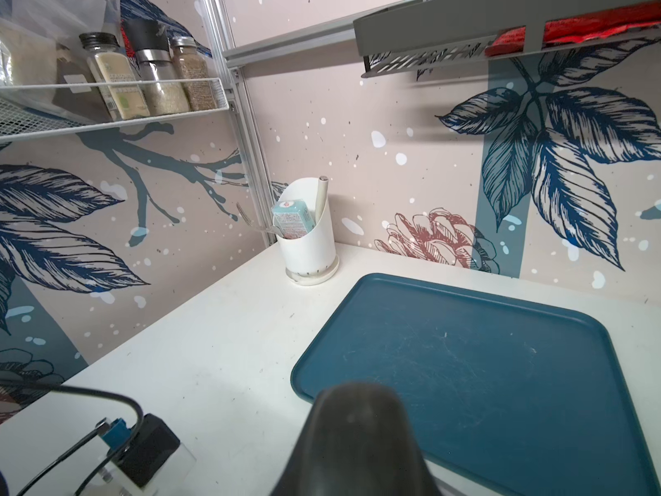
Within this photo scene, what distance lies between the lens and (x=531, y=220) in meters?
0.454

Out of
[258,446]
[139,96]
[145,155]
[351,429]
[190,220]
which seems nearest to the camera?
[351,429]

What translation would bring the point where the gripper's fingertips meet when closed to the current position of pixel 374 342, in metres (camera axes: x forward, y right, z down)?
(0.319, 0.059, 0.082)

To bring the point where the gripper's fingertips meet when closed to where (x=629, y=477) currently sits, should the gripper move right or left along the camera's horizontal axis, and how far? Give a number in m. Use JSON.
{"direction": "right", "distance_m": 0.262}

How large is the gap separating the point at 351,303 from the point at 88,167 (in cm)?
50.5

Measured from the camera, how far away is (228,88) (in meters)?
0.653

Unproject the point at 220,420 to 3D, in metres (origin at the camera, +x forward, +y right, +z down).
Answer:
(0.363, -0.135, 0.201)

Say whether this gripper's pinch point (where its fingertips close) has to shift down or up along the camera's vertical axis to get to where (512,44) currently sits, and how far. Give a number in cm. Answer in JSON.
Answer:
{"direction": "up", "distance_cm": 23.5}

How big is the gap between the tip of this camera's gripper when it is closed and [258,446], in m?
0.295

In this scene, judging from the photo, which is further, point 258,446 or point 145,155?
point 145,155

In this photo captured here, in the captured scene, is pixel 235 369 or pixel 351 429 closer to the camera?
pixel 351 429

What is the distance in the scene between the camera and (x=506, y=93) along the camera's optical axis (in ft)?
1.340

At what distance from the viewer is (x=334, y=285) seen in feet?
1.855

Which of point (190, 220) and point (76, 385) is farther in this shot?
point (190, 220)

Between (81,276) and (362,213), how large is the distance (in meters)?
0.541

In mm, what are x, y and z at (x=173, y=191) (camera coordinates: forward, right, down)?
(627, -331, -112)

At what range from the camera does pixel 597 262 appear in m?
0.418

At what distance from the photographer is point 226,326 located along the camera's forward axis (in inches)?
20.22

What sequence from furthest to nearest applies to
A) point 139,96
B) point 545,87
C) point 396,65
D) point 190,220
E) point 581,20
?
1. point 190,220
2. point 139,96
3. point 545,87
4. point 396,65
5. point 581,20

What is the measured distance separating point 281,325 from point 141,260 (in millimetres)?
332

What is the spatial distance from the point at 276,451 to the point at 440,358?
22.7cm

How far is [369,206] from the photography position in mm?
631

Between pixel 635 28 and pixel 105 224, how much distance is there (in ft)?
2.496

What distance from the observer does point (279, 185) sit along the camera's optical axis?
765mm

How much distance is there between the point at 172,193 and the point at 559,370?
734 mm

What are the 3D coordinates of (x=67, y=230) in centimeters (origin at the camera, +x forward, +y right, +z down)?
(51.1, -43.9, -2.8)

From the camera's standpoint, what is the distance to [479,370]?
1.130ft
